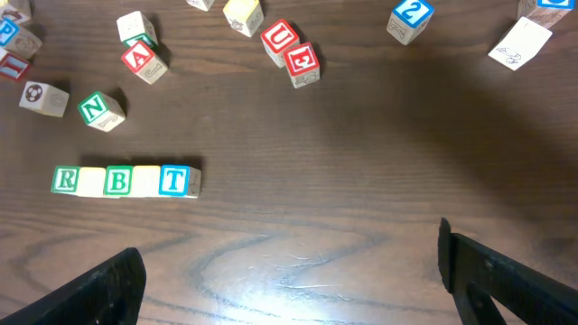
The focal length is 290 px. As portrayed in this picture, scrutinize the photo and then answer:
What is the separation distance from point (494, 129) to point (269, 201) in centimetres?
23.4

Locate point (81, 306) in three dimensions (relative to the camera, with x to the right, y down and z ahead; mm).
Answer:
(-46, 33, 66)

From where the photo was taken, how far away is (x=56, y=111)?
0.342m

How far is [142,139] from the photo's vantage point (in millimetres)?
333

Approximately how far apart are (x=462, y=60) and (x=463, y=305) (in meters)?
0.293

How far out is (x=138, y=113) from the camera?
1.113ft

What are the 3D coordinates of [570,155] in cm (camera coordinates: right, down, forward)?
(26.7, -0.5, 27.3)

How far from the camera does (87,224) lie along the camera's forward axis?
32.4 centimetres

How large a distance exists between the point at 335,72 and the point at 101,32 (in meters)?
0.297

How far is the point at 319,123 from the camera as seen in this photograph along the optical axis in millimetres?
310

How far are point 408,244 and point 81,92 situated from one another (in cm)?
40.8

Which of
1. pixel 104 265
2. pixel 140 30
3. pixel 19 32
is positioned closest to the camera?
pixel 104 265

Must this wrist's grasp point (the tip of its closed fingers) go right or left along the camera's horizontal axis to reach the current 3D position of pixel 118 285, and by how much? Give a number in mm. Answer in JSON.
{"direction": "left", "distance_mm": 46}

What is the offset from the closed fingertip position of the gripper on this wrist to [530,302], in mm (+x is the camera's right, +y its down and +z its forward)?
(53, -5, -33)

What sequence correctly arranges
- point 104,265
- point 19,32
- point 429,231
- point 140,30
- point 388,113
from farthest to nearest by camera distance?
point 19,32, point 140,30, point 388,113, point 429,231, point 104,265

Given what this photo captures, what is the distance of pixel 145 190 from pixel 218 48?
178 millimetres

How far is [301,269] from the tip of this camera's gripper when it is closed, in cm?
20.5

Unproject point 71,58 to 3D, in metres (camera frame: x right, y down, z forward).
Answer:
(-0.269, -0.130, 0.365)

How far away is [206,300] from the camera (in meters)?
0.293

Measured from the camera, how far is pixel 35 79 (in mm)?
366

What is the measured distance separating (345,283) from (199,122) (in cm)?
22.7

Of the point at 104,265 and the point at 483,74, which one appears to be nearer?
the point at 104,265

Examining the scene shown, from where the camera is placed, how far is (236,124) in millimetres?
321

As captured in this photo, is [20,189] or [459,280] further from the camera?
[20,189]

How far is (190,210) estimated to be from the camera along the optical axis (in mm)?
311

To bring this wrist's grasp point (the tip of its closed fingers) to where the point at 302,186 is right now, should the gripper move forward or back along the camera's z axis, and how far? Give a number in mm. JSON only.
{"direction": "forward", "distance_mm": 206}

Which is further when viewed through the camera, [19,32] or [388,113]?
[19,32]
